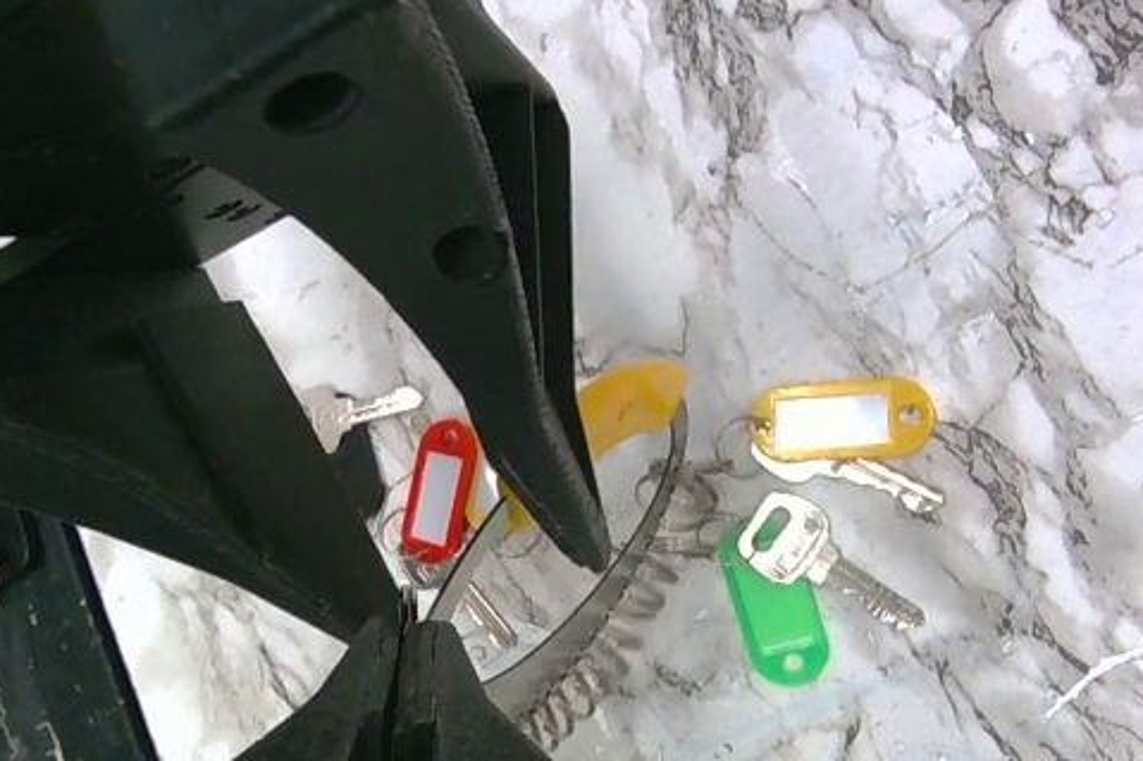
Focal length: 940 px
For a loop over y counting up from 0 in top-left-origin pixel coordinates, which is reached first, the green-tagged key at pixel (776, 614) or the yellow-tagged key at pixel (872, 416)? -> the yellow-tagged key
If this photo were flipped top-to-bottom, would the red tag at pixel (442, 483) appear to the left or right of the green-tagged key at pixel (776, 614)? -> left
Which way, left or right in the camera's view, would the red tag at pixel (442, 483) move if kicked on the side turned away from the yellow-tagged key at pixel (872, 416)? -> right
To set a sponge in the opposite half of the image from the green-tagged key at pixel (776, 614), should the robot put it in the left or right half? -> left
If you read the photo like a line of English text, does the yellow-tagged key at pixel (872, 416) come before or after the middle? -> after
